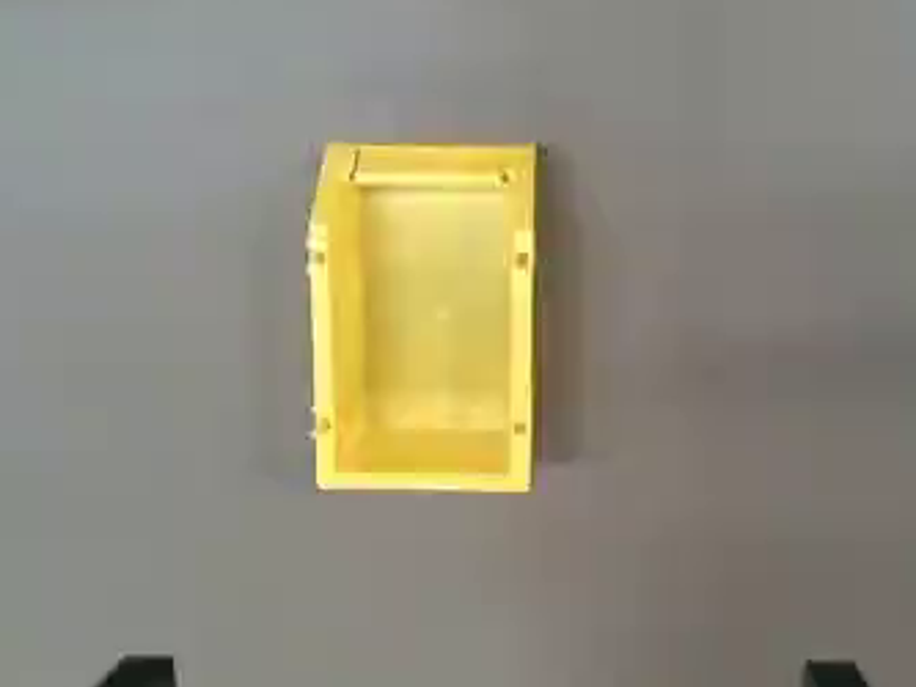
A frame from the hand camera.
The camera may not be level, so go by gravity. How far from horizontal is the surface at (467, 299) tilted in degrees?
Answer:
about 3 deg
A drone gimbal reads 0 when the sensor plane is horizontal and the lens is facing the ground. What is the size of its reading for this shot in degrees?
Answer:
about 13 deg
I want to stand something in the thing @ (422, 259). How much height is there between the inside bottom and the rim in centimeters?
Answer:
about 7 cm
